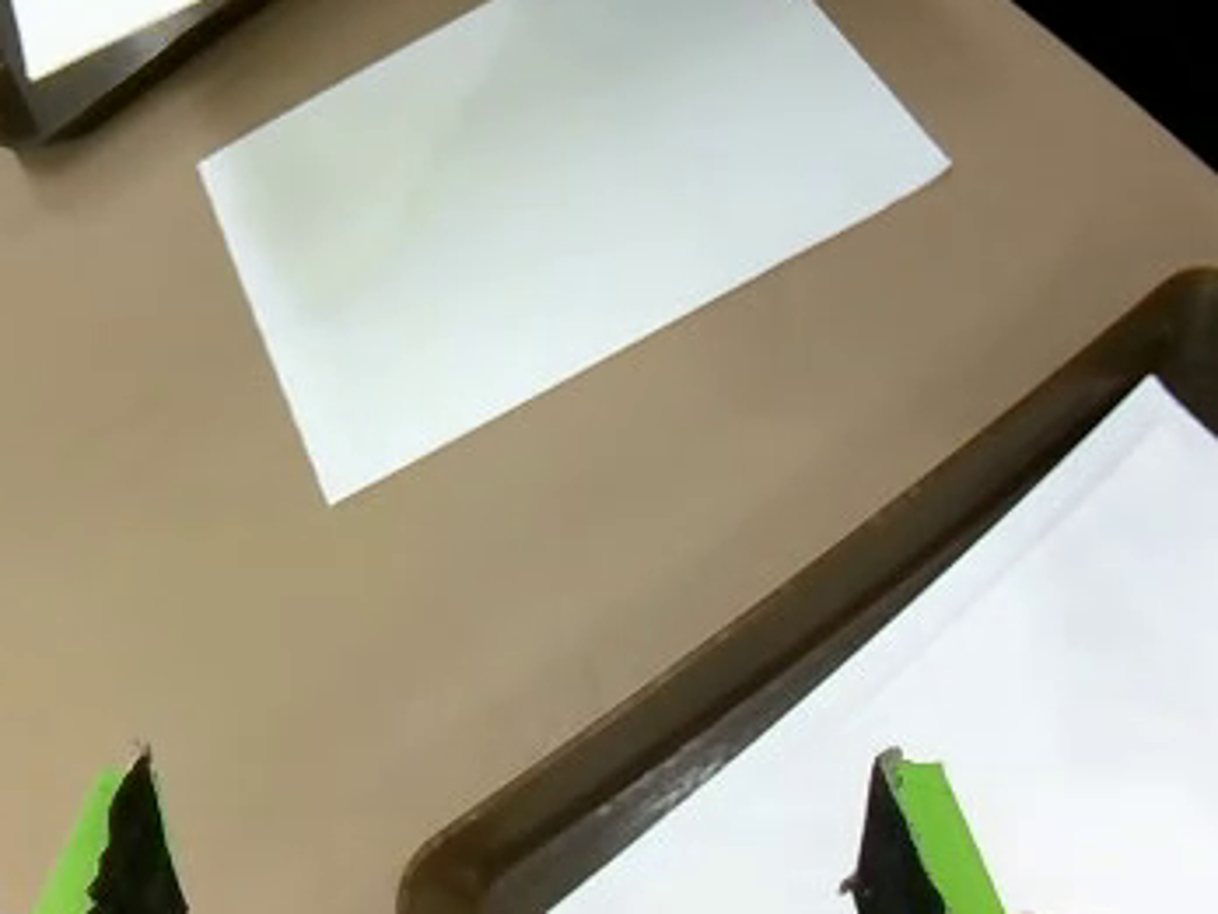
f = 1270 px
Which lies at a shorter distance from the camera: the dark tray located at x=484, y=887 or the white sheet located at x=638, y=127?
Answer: The dark tray, I think.
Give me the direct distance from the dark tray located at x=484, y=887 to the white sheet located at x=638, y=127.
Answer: Just about 32.6 centimetres.
